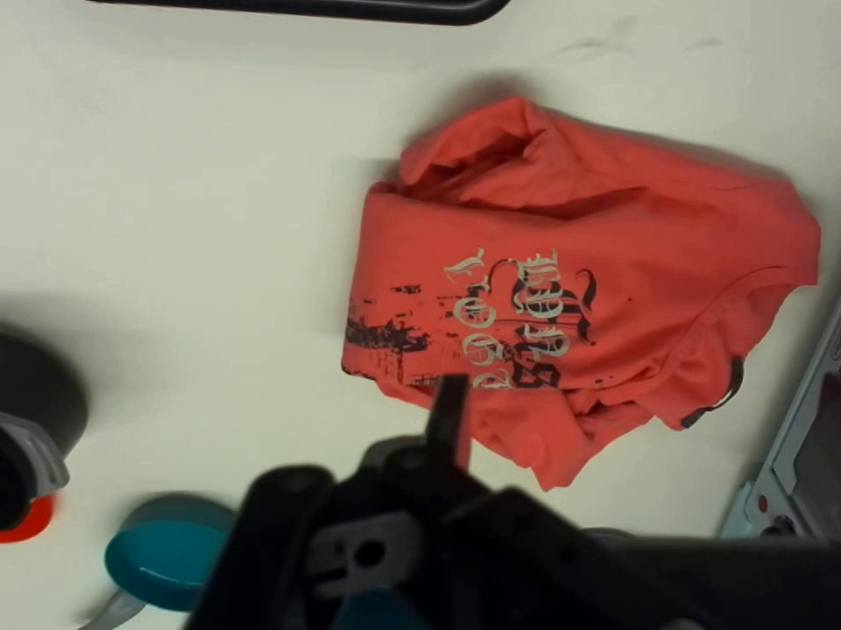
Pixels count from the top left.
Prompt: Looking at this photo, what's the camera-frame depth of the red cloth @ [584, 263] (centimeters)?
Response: 39.5

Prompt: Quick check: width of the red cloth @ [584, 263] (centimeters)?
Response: 26.9

